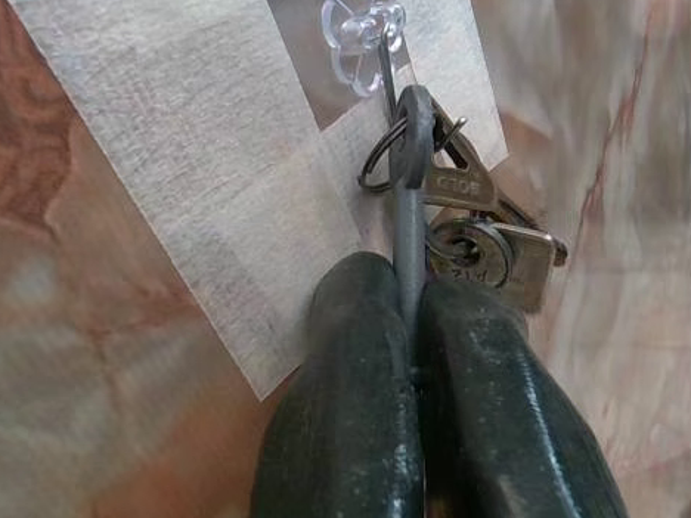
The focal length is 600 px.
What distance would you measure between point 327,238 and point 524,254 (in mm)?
43

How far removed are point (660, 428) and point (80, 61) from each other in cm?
38.7

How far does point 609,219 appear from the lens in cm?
23.1

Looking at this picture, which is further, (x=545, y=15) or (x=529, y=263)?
(x=545, y=15)

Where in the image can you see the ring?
(396, 155)

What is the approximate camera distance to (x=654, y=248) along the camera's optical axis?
30.3 cm

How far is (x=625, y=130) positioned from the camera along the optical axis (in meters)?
0.241

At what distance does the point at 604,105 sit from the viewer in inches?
8.52

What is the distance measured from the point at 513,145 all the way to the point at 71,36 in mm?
116

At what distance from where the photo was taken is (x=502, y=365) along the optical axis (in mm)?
66

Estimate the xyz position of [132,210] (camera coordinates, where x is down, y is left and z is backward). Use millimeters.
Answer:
(-6, 27, -77)

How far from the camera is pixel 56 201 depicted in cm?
7.0

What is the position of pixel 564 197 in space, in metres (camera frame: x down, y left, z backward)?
(-0.020, -0.070, -0.190)

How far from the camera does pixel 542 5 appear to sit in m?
0.165

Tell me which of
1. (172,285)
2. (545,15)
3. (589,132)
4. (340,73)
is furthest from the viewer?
(589,132)

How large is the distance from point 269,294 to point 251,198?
0.051 ft

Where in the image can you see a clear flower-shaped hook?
[366,25]

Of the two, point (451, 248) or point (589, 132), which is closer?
point (451, 248)

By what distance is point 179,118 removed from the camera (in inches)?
3.19
